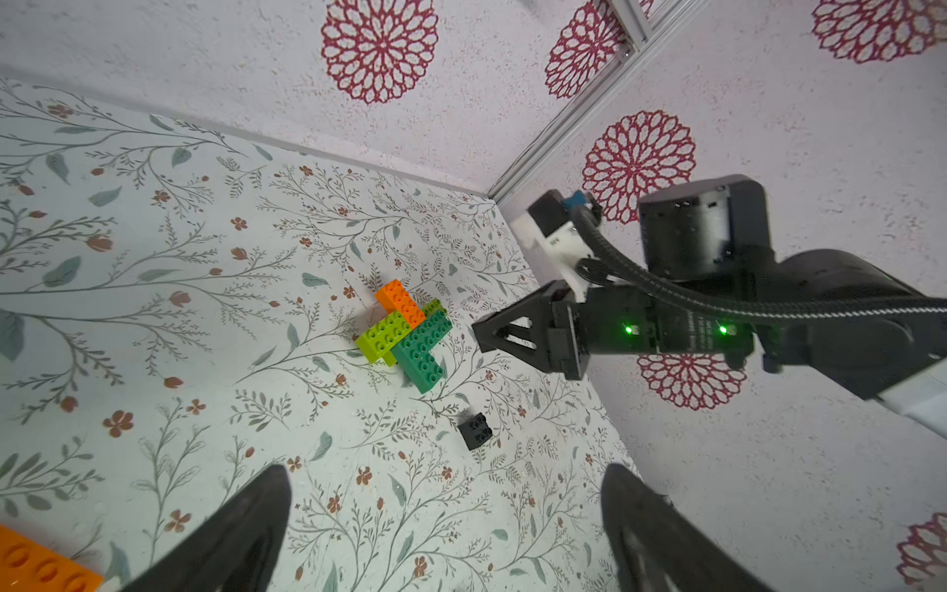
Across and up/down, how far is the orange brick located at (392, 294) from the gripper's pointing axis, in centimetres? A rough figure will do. 7 left, then 10 down
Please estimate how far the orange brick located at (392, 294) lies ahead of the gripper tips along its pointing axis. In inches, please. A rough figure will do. 12
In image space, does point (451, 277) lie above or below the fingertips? above
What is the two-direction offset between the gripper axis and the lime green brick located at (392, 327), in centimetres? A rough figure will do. 7 left, then 13 down
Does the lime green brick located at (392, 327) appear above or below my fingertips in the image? above
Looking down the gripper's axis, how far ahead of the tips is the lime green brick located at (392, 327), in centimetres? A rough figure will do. 27
